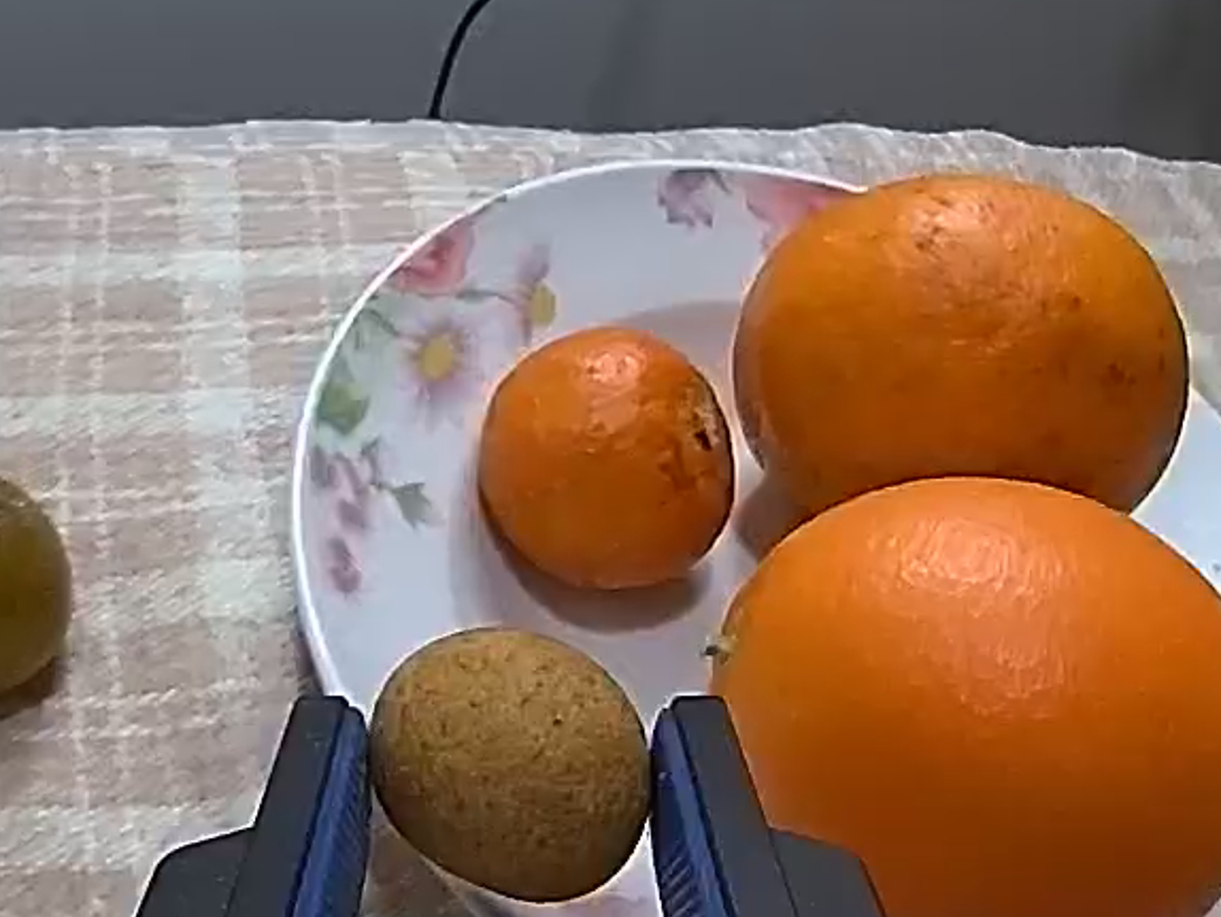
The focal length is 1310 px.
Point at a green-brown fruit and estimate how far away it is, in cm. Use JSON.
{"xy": [507, 747], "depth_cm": 11.1}
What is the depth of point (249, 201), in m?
0.26
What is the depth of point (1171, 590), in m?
0.14
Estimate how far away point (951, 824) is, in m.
0.13
